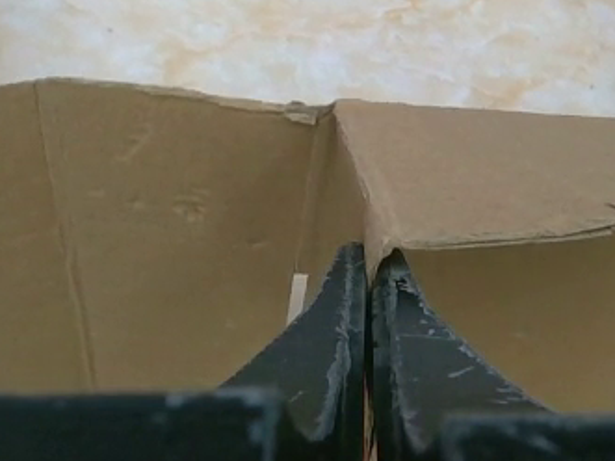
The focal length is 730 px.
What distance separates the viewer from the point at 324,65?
0.441 meters

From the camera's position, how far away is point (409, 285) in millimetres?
123

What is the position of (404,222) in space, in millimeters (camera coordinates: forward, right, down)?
(133, 18, -2)

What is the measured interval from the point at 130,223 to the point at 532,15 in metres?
0.397

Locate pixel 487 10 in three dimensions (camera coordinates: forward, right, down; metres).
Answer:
(0.492, 0.127, -0.155)

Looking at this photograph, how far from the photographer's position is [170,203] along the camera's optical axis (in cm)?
18.7

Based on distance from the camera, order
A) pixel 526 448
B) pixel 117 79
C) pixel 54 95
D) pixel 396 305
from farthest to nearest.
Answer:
pixel 117 79 > pixel 54 95 > pixel 396 305 > pixel 526 448

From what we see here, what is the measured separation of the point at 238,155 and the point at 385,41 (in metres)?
0.305

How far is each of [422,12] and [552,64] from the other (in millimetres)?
95

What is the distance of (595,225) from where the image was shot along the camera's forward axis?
0.143 metres

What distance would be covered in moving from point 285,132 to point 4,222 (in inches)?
2.80

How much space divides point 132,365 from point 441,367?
5.78 inches

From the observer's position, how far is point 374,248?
0.439 feet

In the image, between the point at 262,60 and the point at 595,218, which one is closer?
the point at 595,218

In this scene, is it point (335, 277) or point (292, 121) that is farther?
point (292, 121)

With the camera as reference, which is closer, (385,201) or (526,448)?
(526,448)

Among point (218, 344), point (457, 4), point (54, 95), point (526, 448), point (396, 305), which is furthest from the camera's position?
point (457, 4)

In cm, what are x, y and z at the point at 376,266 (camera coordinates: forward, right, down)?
(13.2, 1.3, 0.6)

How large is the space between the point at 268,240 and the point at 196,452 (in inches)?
6.45

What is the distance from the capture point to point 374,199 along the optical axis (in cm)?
13.8

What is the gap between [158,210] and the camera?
7.40 inches

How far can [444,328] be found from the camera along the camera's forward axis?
103 mm

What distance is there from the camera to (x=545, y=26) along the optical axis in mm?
490
